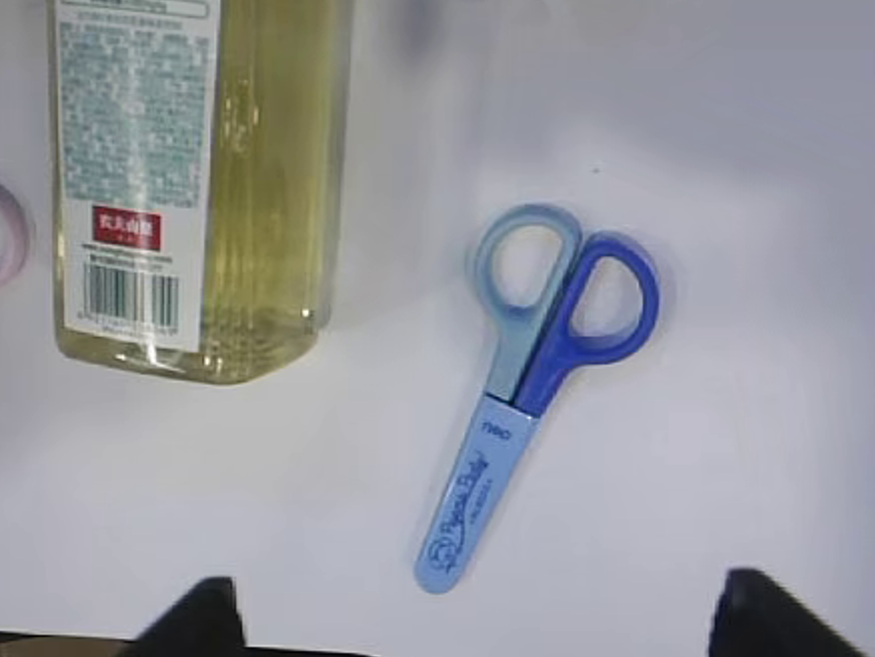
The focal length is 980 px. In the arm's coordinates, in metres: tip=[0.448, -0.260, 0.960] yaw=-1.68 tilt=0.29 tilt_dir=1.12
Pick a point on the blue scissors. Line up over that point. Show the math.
Blue scissors: pixel (529, 381)
Going straight down, the gripper lands at: (620, 298)
Gap right in the picture ≈ -0.024 m
Gap up in the picture ≈ -0.024 m
Picture right, in the arm's axes = (cos(yaw), sin(yaw)) = (cos(-1.68), sin(-1.68)) = (-0.109, -0.994)
Picture up, in the arm's axes = (-sin(yaw), cos(yaw)) = (0.994, -0.109)
Move = gap right × picture right + gap up × picture up = -0.024 × (-0.109, -0.994) + (-0.024) × (0.994, -0.109) = (-0.021, 0.026) m
Target = tip + move = (0.448, -0.260) + (-0.021, 0.026) = (0.427, -0.234) m
Distance to move = √((-0.021)² + 0.026²) = 0.033 m
Lined up to begin with (within 0.02 m)? 0.033 ≥ 0.02, so no
